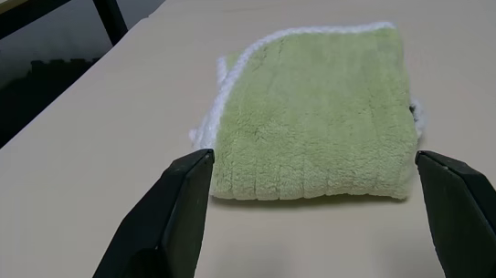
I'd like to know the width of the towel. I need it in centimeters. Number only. 13.2
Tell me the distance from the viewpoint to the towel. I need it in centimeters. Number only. 20.7
